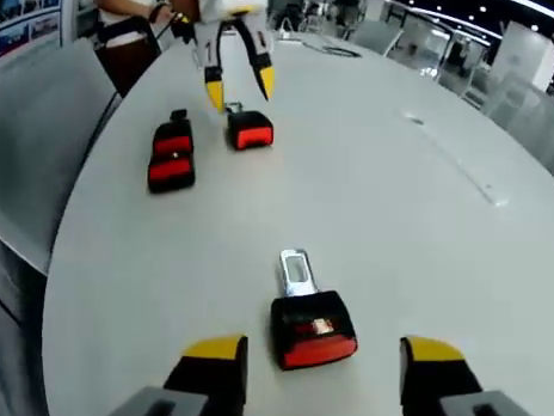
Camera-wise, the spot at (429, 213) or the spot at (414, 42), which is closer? the spot at (429, 213)
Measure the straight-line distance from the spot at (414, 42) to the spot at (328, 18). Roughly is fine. 210 cm
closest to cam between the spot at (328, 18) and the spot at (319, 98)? the spot at (319, 98)
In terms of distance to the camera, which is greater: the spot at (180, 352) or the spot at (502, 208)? the spot at (502, 208)
